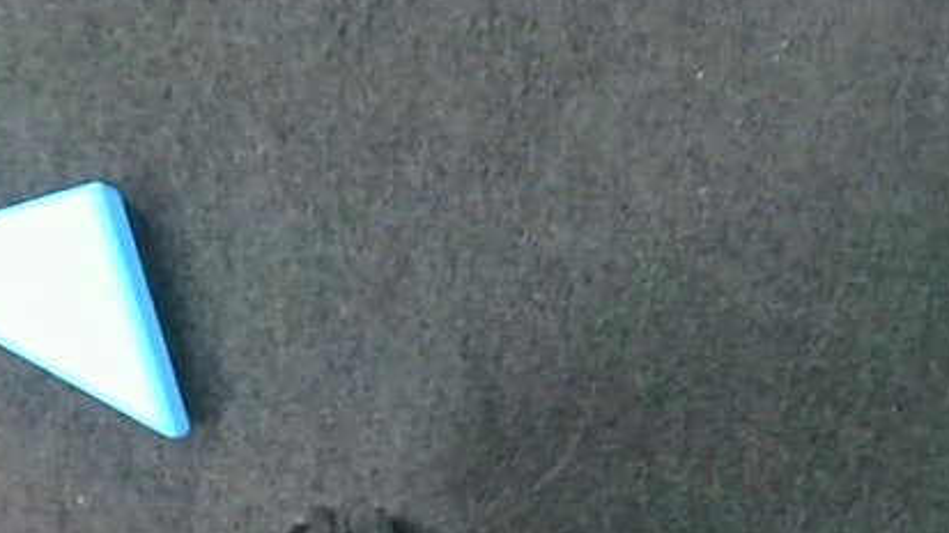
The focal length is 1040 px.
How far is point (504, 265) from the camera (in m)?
0.142
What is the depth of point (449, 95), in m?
0.140
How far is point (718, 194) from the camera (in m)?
0.141
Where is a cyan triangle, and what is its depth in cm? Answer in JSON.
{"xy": [42, 274], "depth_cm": 13.6}
